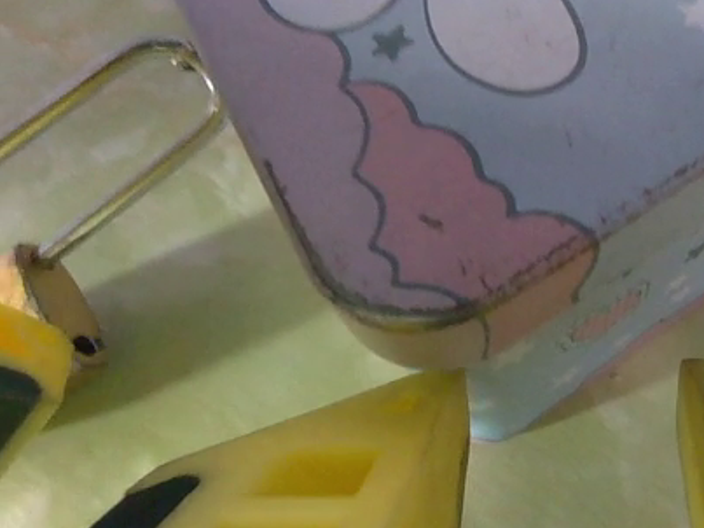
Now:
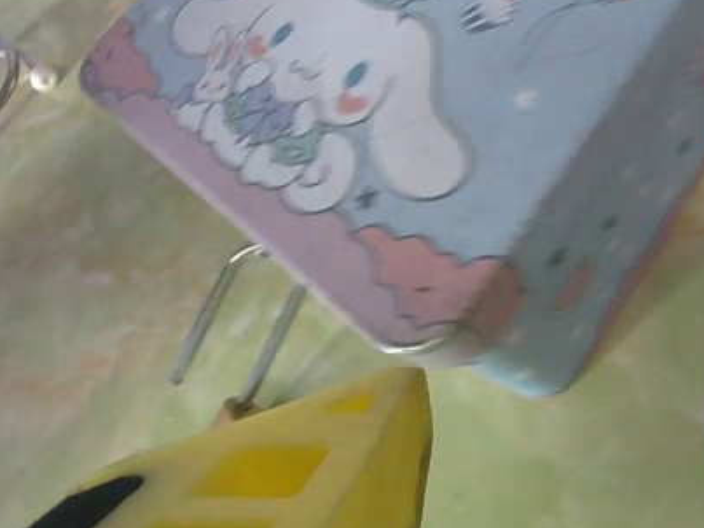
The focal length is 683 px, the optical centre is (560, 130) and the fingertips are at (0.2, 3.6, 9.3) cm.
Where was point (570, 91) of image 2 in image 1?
out of view
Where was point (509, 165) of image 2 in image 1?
[645, 93]
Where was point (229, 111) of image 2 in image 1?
out of view
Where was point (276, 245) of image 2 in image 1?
[214, 48]
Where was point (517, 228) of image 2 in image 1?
[632, 196]
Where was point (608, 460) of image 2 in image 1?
out of view
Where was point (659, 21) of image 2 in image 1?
out of view
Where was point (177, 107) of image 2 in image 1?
out of view
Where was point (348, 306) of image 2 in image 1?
[288, 192]
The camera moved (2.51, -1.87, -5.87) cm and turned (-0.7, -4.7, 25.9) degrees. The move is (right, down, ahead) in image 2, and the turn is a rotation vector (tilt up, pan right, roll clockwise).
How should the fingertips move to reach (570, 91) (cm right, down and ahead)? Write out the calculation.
In image 1: out of view, so can't triangulate
Depth by eye ≈ 14.7 cm
Right of the camera = (x − centre x) × depth ÷ focal length = (570 − 560) × 14.7 ÷ 683 = 0.2 cm
Down from the camera = (y − centre y) × depth ÷ focal length = (91 − 130) × 14.7 ÷ 683 = -0.8 cm
From the fingertips = (right, down, depth) − fingertips = (0.2, -0.8, 14.7) − (0.2, 3.6, 9.3) = (0.0, -4.4, 5.4) cm
Is that point where the fingertips would close? no
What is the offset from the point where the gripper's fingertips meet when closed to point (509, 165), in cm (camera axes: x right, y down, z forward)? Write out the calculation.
In image 1: (645, 93)
Lens distortion: small
Without the rotation = (645, 93) rotated by (0.7, 4.7, -25.9) degrees = (674, 38)
Disparity in x = 674 − 509 = 165 px
Pixels from centre = 674 − 560 = 114 px
Depth = (focal length × move right − pixels from centre × move ahead) ÷ disparity = (683 × 2.51 − 114 × (-5.87)) ÷ 165 = (1714.33 − (-669.18)) ÷ 165 = 2383.51 ÷ 165 = 14.4 cm
Right of the camera = (x − centre x) × depth ÷ focal length = (509 − 560) × 14.4 ÷ 683 = -1.1 cm
Down from the camera = (y − centre y) × depth ÷ focal length = (165 − 130) × 14.4 ÷ 683 = 0.7 cm
From the fingertips = (right, down, depth) − fingertips = (-1.1, 0.7, 14.4) − (0.2, 3.6, 9.3) = (-1.3, -2.9, 5.1) cm
Is that point where the fingertips would close? no
